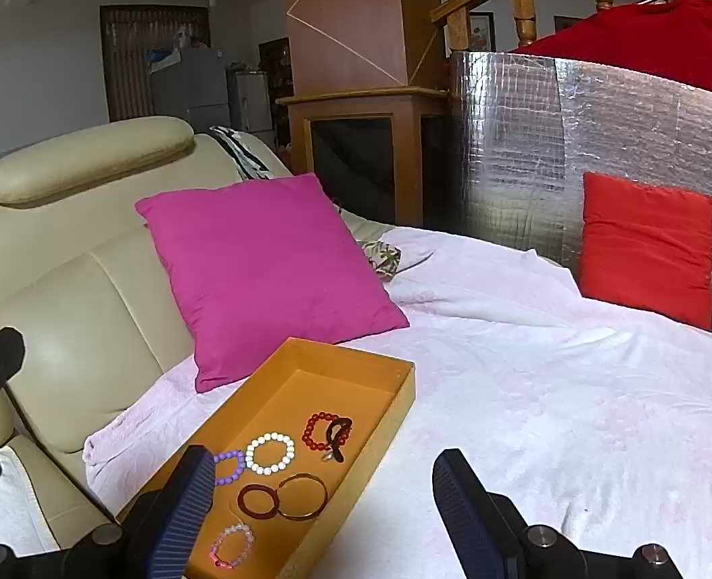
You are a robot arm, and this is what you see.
Q: Is the round bed near <618, 408> nearer than 20 centimeters to the camera or not?
A: No.
Q: From where the camera sits, does pixel <485, 554> lie nearer than the red cushion near <648, 245>?
A: Yes.
Q: Work out how far pixel <648, 387> is from the camera's viewpoint. I need it in centimeters.
A: 53.6
Q: depth from camera for the crinkled silver foil panel near <550, 157>
I need it in centimeters.
A: 105.8
Q: So how far away from us is pixel <238, 48> in this picture (centimeters)?
A: 483.5
Q: Tell me the distance between the camera and pixel <289, 276>. I need it in centimeters.
A: 67.5
